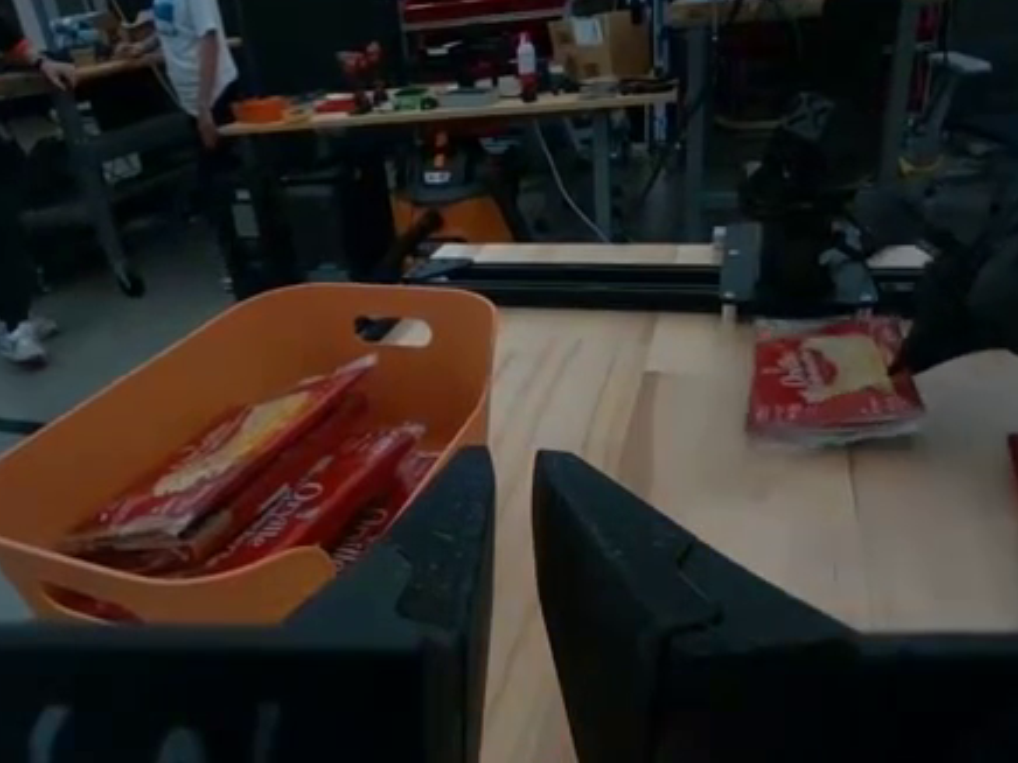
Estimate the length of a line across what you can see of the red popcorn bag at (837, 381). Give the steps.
Actual size ≈ 10.7 cm
Edge pixels: (753, 385), (911, 378)
Size in pixels = sqrt((911 - 753)^2 + (385 - 378)^2) = 158 px
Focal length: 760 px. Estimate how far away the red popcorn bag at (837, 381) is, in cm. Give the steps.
Depth = focal length * actual size / size in pixels = 760 * 10.7 / 158 = 51.5 cm
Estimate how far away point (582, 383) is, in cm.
61.3
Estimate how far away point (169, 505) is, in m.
0.364
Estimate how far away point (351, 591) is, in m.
0.065
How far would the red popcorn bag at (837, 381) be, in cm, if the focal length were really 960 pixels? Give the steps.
Depth = focal length * actual size / size in pixels = 960 * 10.7 / 158 = 65.0 cm
